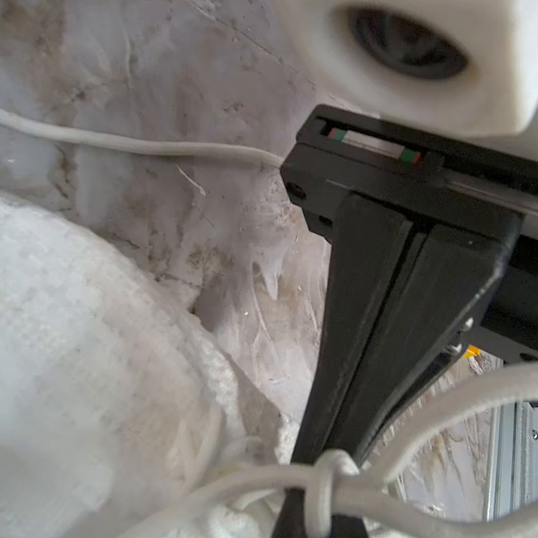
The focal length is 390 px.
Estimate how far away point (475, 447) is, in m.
0.32
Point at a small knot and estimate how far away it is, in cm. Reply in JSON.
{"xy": [336, 464], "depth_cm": 9.1}
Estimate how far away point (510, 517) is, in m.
0.08
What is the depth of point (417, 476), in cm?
25.0
